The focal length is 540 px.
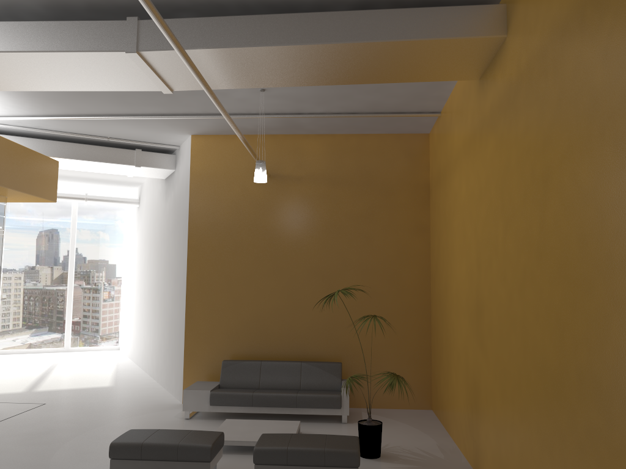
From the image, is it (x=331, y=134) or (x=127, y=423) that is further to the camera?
(x=331, y=134)

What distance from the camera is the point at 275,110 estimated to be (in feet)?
26.1

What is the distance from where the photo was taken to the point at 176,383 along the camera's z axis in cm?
927

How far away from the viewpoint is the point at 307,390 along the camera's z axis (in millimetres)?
8138

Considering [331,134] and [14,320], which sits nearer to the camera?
[331,134]

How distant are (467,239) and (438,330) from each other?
2.33m

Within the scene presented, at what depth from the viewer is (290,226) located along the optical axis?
356 inches

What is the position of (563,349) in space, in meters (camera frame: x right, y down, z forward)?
(1.58, 0.72, 3.42)

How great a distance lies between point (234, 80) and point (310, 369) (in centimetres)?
471

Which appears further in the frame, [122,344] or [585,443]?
[122,344]

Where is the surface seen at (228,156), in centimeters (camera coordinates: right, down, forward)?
(-143, -134, 922)

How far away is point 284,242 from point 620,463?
22.0 feet

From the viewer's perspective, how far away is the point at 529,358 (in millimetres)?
4057

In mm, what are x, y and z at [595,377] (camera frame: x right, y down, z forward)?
(1550, 784, 2979)

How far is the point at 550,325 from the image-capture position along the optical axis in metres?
3.64

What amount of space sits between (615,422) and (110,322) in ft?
50.3

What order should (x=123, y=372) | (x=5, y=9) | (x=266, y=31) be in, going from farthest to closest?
1. (x=123, y=372)
2. (x=5, y=9)
3. (x=266, y=31)

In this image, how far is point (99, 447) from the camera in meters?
6.42

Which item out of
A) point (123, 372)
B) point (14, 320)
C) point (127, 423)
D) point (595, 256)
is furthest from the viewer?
point (14, 320)

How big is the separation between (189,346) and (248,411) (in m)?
1.76

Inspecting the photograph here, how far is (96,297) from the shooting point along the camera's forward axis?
52.2ft

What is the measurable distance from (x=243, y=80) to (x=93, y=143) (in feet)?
18.0

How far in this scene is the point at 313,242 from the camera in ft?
29.5
